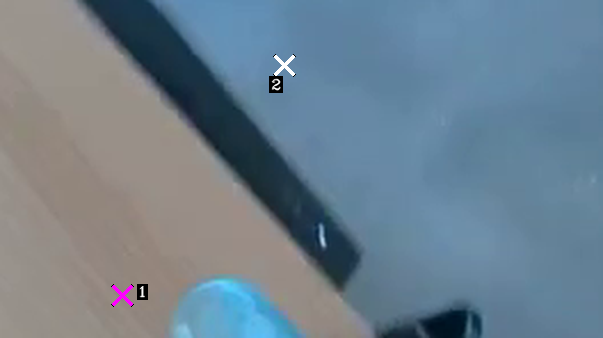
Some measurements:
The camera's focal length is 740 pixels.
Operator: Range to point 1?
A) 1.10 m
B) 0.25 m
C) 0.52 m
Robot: B) 0.25 m
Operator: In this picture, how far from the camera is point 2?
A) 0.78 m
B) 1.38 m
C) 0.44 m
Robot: B) 1.38 m
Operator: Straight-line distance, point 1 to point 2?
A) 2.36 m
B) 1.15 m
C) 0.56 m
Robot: B) 1.15 m
